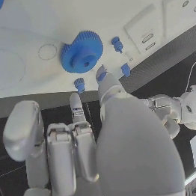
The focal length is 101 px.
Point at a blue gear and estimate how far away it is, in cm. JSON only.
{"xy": [81, 52], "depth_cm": 11.5}
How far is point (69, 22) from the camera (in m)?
0.080
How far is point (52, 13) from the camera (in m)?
0.063
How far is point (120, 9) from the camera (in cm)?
9.8
